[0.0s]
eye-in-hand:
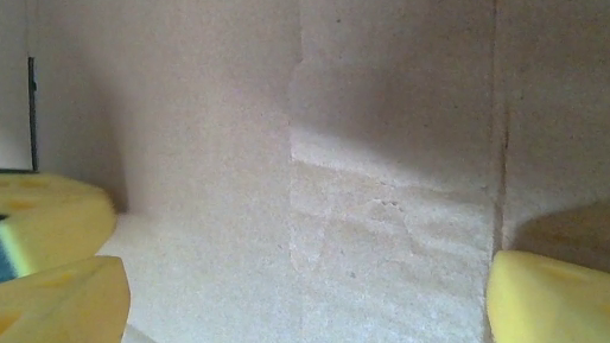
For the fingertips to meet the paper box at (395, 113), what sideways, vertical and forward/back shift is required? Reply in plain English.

21 mm to the right, 22 mm up and 30 mm forward to reach the paper box at (395, 113).

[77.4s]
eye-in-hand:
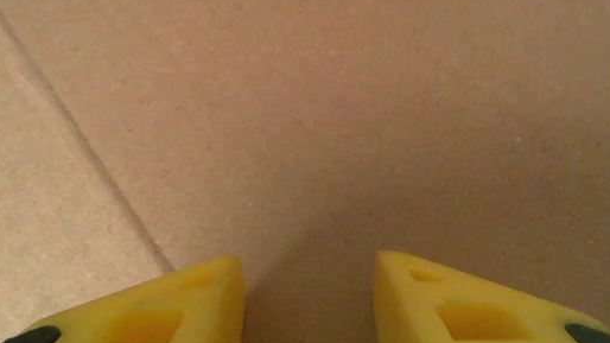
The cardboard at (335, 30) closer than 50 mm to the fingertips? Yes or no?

No.

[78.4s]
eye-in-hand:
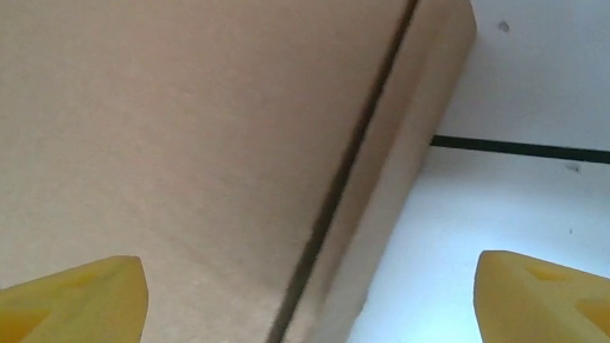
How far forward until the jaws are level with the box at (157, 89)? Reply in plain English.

Approx. 81 mm.

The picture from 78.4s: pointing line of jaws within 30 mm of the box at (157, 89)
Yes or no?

No.

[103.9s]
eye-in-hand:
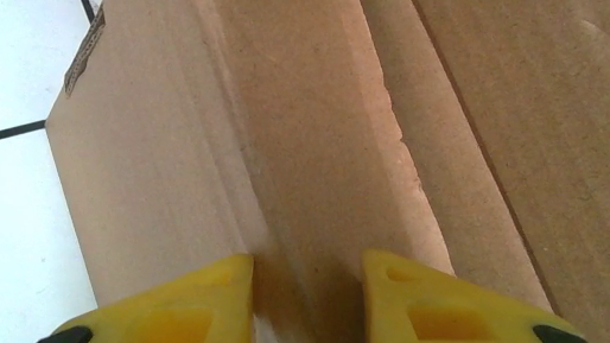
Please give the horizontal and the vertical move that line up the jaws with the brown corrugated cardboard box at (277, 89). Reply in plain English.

You'd go 6 mm to the left and 35 mm up.

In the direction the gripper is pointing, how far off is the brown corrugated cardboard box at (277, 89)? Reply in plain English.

14 mm.

